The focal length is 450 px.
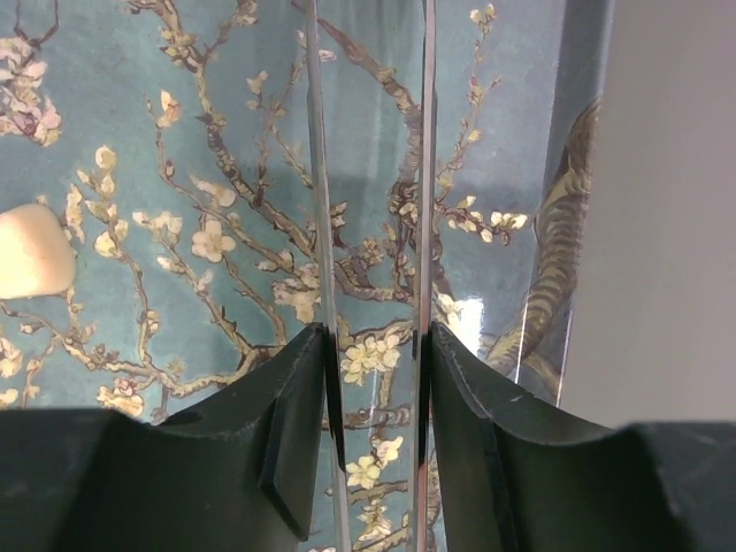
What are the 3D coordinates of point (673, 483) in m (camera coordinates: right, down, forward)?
(0.021, 0.014, 0.031)

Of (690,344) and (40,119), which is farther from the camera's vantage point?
(690,344)

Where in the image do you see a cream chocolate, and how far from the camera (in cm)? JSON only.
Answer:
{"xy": [32, 251], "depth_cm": 15.7}

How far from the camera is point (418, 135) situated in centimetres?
17.6

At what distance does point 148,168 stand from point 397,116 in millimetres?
96

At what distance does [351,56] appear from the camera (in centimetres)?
16.9

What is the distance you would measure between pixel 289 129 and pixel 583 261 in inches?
5.33

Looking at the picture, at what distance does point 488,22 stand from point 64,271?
0.186 meters

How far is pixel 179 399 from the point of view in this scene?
17.7 cm

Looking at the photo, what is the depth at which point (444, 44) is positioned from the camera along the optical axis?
17.2 cm

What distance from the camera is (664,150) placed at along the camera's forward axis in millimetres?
193

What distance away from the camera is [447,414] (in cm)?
10.3

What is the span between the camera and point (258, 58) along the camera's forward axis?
0.542ft

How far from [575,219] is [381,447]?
0.407 ft

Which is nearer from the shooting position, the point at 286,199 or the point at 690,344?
the point at 286,199

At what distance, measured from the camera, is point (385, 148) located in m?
0.175

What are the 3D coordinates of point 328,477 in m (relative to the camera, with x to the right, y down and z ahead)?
(-0.019, 0.085, 0.189)

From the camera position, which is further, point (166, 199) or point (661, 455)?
point (166, 199)
